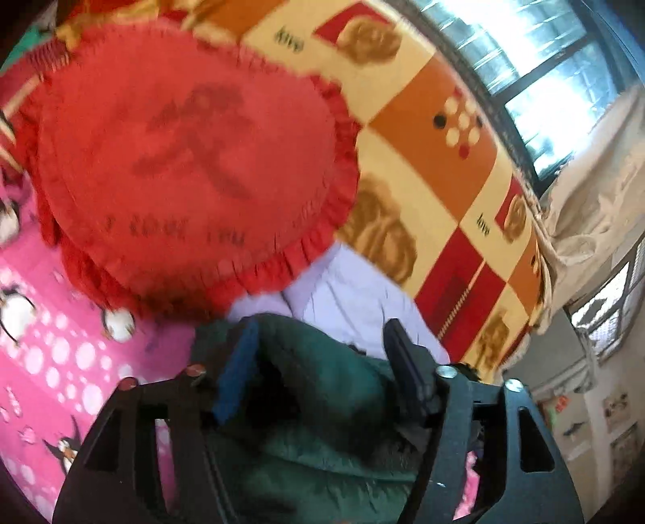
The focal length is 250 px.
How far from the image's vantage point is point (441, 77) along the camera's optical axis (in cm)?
33.7

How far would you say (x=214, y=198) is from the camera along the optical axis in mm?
206

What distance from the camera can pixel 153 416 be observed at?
0.201 ft

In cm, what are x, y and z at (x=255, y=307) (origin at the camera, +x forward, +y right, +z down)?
(28.4, -7.6, 5.1)

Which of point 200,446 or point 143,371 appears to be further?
point 143,371

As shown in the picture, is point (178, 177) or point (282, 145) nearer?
point (178, 177)

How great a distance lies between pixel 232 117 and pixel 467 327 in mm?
631

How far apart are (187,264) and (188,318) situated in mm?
57

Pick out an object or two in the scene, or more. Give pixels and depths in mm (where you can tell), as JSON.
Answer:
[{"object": "dark green padded jacket", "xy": [323, 435]}, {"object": "round red frilled cushion", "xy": [182, 161], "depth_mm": 180}, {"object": "pink penguin sheet", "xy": [48, 355]}, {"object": "lavender garment", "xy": [355, 290], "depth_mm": 360}]

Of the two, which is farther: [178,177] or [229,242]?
[229,242]

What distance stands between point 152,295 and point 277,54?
1.288ft

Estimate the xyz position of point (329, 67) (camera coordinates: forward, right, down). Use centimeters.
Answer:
(31.3, 1.5, -32.1)

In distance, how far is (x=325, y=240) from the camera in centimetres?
34.3

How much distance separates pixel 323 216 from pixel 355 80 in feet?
0.79

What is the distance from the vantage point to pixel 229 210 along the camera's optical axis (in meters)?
0.22

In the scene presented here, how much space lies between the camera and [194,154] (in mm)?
187

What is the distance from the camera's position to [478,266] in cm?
48.3

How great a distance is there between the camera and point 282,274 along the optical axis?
314 millimetres
